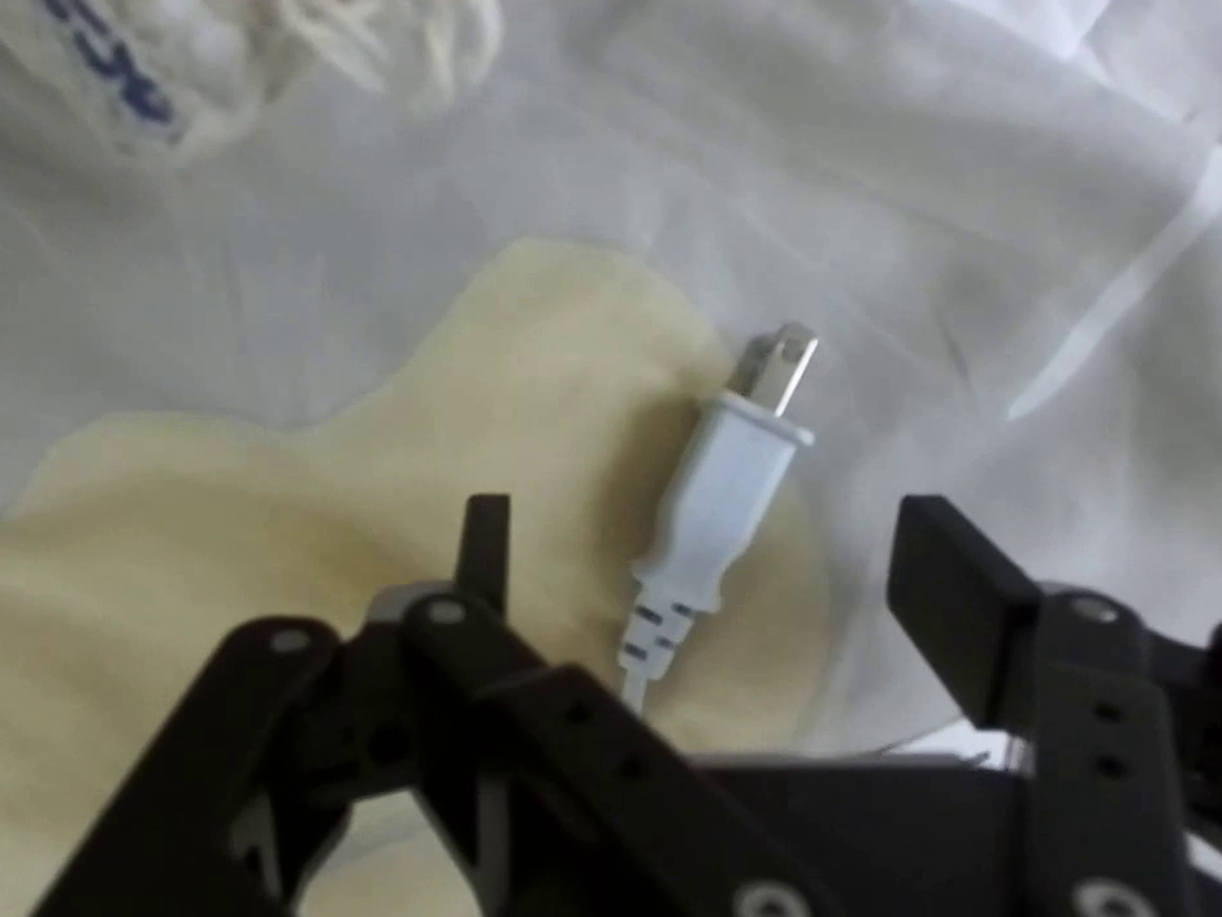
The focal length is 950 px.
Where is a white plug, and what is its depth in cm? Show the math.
Pixel: (726, 493)
Edge pixels: (620, 664), (811, 331)
Size in pixels = sqrt((811 - 620)**2 + (664 - 331)**2) = 384 px
Actual size ~ 7.0 cm
Distance = focal length * actual size / size in pixels = 950 * 7.0 / 384 = 17.3 cm
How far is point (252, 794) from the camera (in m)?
0.090
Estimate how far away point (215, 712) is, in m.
0.101
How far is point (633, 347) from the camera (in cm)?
18.2
